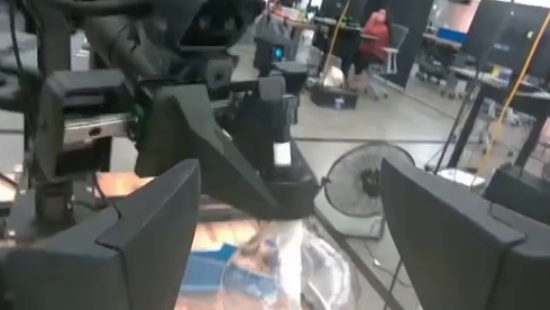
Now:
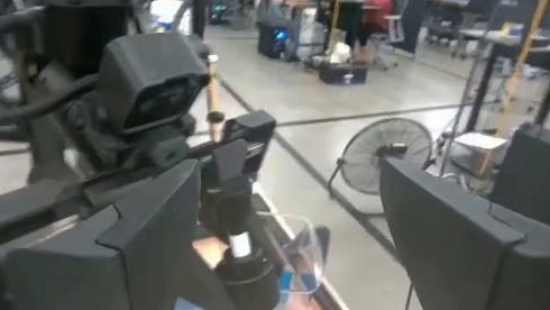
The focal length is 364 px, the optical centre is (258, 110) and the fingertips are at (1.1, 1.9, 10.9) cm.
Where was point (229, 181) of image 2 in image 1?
[270, 100]
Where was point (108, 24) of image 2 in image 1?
out of view
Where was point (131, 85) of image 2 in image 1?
out of view
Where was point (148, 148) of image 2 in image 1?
[201, 64]
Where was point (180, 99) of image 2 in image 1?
[231, 28]
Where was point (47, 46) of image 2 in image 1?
out of view
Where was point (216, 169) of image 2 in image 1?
[257, 93]
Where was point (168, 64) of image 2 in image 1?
out of view
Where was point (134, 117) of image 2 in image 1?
[193, 31]
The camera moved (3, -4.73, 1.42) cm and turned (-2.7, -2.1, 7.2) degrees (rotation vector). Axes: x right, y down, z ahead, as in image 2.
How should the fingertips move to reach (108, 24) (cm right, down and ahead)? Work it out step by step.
Match in image 1: out of view, so can't triangulate
Depth ≈ 22.2 cm
Right of the camera = (x − centre x) × depth / focal length = (108 − 258) × 22.2 / 364 = -9.1 cm
Down from the camera = (y − centre y) × depth / focal length = (24 − 110) × 22.2 / 364 = -5.2 cm
Offset = (right, down, depth) − fingertips = (-9.1, -5.2, 22.2) − (1.1, 1.9, 10.9) = (-10.2, -7.1, 11.3) cm
Between the fingers? no
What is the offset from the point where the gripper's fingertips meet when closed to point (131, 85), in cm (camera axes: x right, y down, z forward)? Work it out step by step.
Match in image 1: out of view, so can't triangulate
Depth ≈ 17.3 cm
Right of the camera = (x − centre x) × depth / focal length = (131 − 258) × 17.3 / 364 = -6.0 cm
Down from the camera = (y − centre y) × depth / focal length = (85 − 110) × 17.3 / 364 = -1.2 cm
Offset = (right, down, depth) − fingertips = (-6.0, -1.2, 17.3) − (1.1, 1.9, 10.9) = (-7.1, -3.1, 6.4) cm
Between the fingers? no
